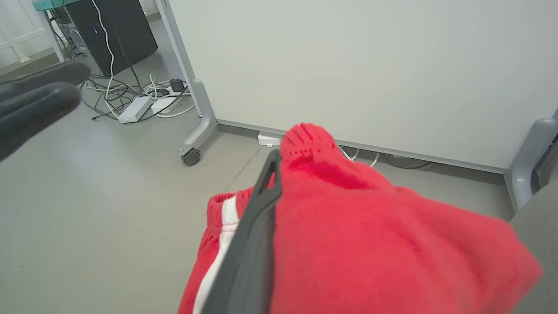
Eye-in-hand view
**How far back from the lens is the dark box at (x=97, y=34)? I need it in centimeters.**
Depth: 151.8 cm.

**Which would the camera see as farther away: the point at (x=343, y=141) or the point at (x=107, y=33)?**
The point at (x=107, y=33), it's more distant.

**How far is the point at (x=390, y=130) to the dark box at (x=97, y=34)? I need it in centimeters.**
Roughly 179.2 cm.

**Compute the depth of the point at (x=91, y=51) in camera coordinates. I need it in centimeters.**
It's roughly 150.6 cm from the lens.

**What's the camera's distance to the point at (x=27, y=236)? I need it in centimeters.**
Around 77.0 cm.

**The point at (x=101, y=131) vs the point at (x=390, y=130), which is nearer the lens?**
The point at (x=390, y=130) is closer.

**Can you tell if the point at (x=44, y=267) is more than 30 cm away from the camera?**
yes

